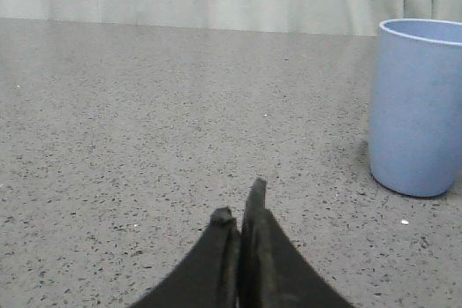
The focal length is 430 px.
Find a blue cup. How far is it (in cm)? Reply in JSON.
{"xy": [439, 70], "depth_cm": 24.1}
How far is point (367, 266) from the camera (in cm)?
22.6
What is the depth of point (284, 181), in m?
0.30
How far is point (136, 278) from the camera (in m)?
0.21
